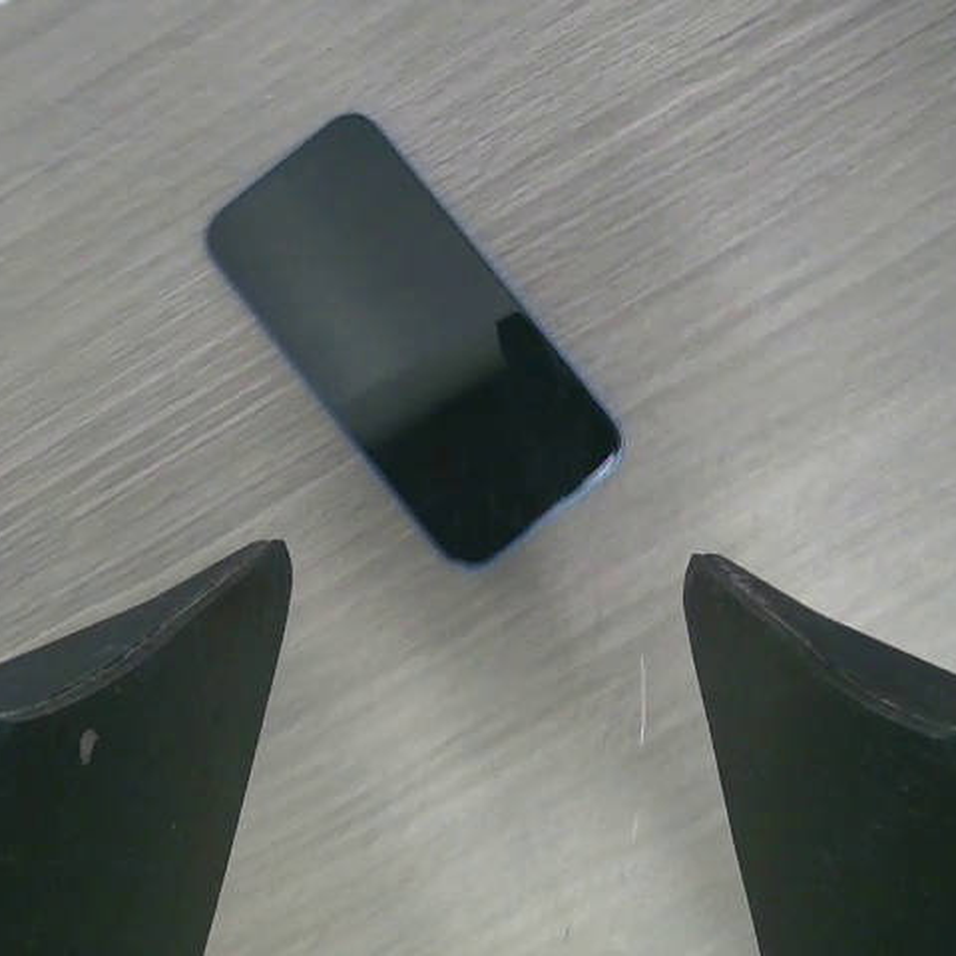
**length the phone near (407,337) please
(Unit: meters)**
0.15 meters.

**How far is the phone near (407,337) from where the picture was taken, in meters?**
0.25 meters.

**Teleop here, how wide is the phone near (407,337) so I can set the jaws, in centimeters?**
7 centimeters.

